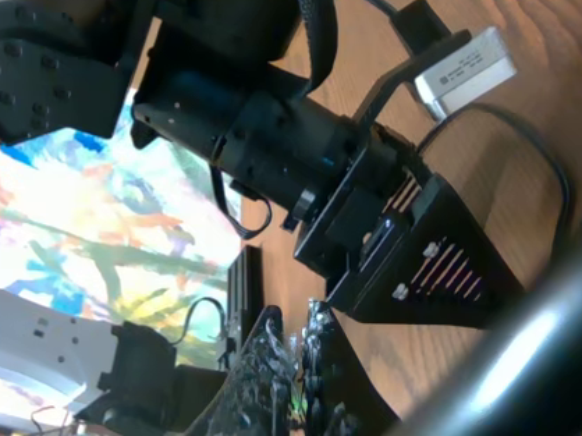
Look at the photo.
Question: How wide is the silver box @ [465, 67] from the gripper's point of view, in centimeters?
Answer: Looks like 2.3 centimeters.

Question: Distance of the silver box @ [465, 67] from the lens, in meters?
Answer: About 0.198 meters.

